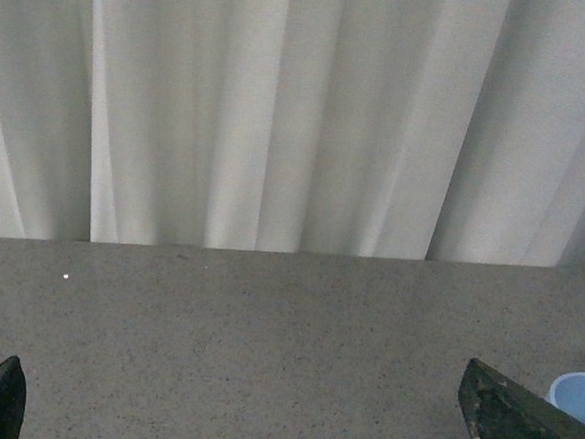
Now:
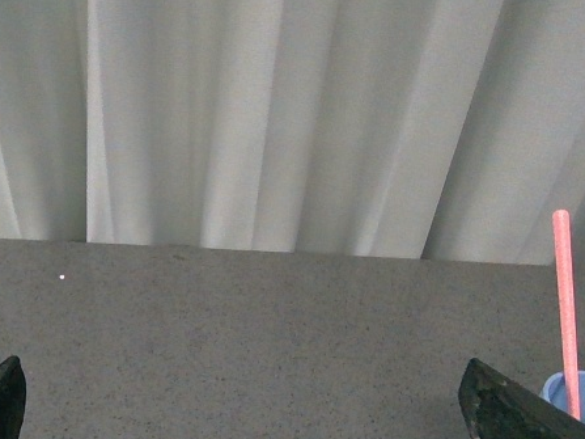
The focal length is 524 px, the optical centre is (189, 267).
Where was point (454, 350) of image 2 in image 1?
[459, 351]
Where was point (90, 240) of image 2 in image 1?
[94, 239]
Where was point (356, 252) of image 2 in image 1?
[360, 253]
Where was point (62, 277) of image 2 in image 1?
[65, 276]
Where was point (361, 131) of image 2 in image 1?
[366, 132]
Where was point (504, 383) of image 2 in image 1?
on the gripper
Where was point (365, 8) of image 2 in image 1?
[371, 8]
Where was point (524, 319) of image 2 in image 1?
[528, 320]
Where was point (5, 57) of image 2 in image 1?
[11, 55]
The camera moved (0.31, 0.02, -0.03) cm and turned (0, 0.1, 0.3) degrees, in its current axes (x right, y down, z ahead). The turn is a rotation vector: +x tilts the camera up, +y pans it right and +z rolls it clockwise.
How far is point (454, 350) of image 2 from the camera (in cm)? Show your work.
Same point in image 1: (459, 351)
Lens distortion: small
Corrected for the turn = (459, 351) rotated by (0, -0.1, -0.3) degrees = (458, 350)
Shift in x = 458 − 454 = 4 px, too small to triangulate
Estimated depth ≈ 53.3 cm
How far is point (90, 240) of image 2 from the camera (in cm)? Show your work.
Same point in image 1: (94, 239)
Lens distortion: small
Corrected for the turn = (94, 239) rotated by (0, -0.1, -0.3) degrees = (93, 239)
Shift in x = 93 − 90 = 3 px, too small to triangulate
Estimated depth ≈ 69.9 cm
